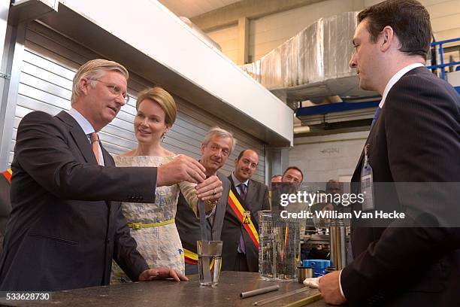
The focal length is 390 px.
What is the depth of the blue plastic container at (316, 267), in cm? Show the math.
Edge pixels: (302, 265), (331, 265)
Actual span ≈ 9.9 cm
Apparent span = 331 − 302 = 29 px
Distance = focal length × actual span ÷ apparent span = 390 × 9.9 ÷ 29 = 133.1 cm
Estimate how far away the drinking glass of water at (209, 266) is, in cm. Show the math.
Edge pixels: (209, 240), (209, 286)
Actual span ≈ 12.0 cm
Apparent span = 286 − 240 = 46 px
Distance = focal length × actual span ÷ apparent span = 390 × 12.0 ÷ 46 = 101.7 cm
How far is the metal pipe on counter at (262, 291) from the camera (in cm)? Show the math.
Edge pixels: (239, 296), (279, 287)
Actual span ≈ 9.4 cm
Apparent span = √((279 − 239)² + (296 − 287)²) = 41 px
Distance = focal length × actual span ÷ apparent span = 390 × 9.4 ÷ 41 = 89.4 cm
